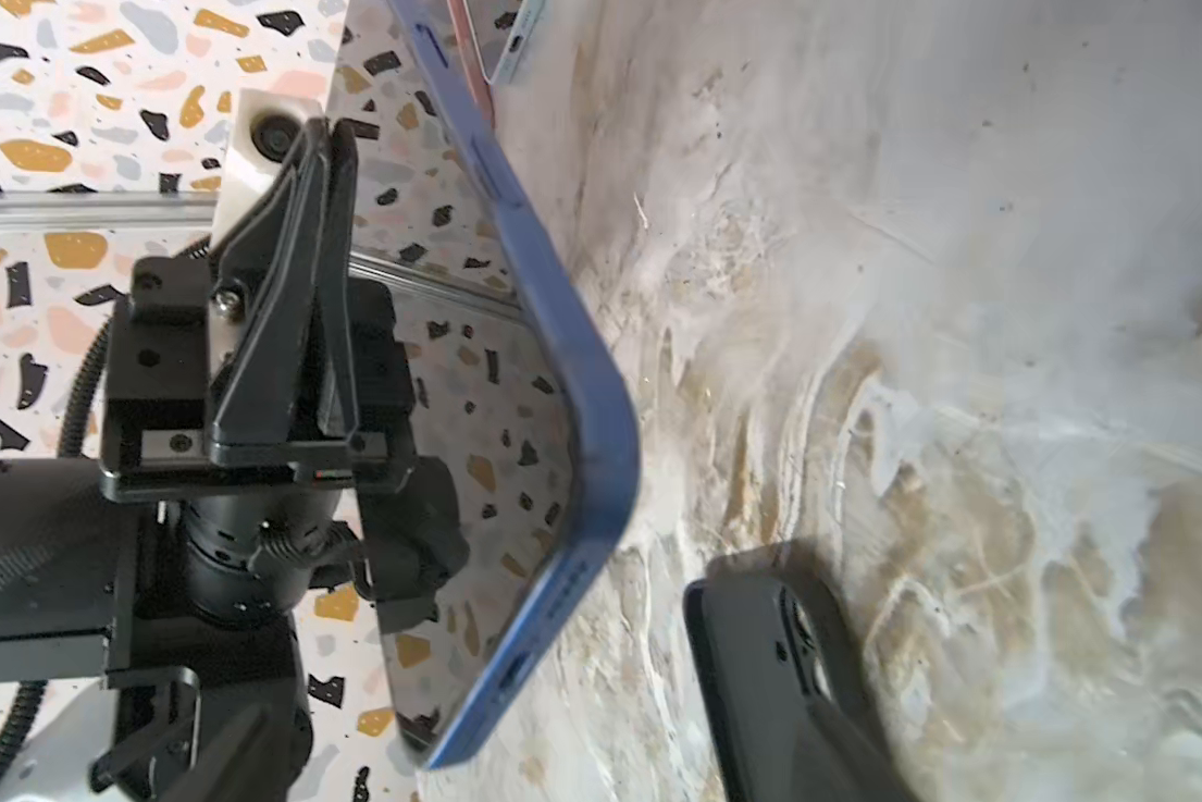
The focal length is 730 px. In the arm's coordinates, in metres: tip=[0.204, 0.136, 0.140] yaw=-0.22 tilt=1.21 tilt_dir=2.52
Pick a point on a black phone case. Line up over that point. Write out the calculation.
Black phone case: pixel (761, 669)
Spot straight below the gripper: (1129, 569)
Gap right in the image ≈ -0.101 m
Gap up in the image ≈ -0.072 m
Image right, in the arm's axes = (cos(yaw), sin(yaw)) = (cos(-0.22), sin(-0.22)) = (0.976, -0.218)
Image up, in the arm's axes = (-sin(yaw), cos(yaw)) = (0.218, 0.976)
Move = gap right · image right + gap up · image up = -0.101 · (0.976, -0.218) + (-0.072) · (0.218, 0.976) = (-0.114, -0.048) m
Target = tip + move = (0.204, 0.136) + (-0.114, -0.048) = (0.090, 0.088) m
Length of the move = √((-0.114)² + (-0.048)²) = 0.124 m
Already lined up (within 0.02 m)? 0.124 ≥ 0.02, so no
